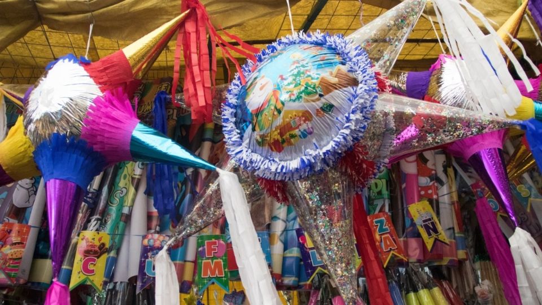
[request] length the purple foil cone at (61, 216) please
[reply] ~0.27 metres
[request] Judging from the image, how far is the purple foil cone at (61, 216) from the gold foil cone at (151, 46)?
[reply] ~0.57 metres
[request] How far back from the lens is the purple foil cone at (61, 216)?
[reply] ~2.04 metres
